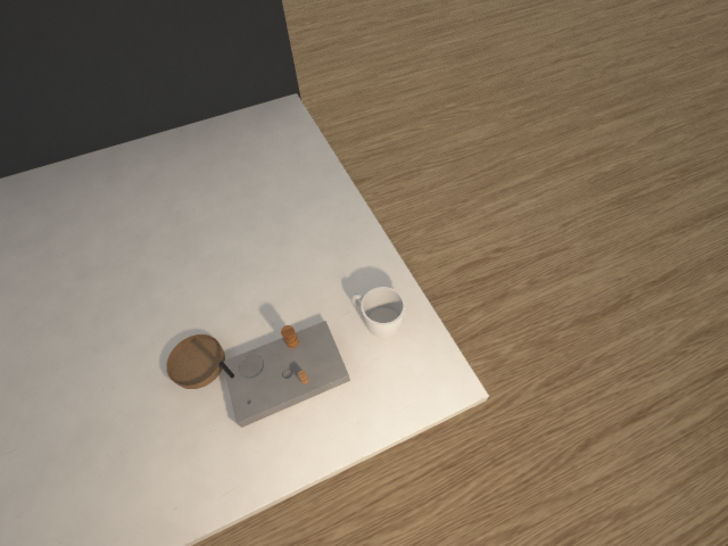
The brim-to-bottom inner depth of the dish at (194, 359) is 14 mm.
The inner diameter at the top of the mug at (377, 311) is 69 mm.
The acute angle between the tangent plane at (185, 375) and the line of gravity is 90 degrees.
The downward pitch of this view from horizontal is 55 degrees.
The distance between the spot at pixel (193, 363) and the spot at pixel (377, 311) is 340 mm.
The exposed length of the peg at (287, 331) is 44 mm.
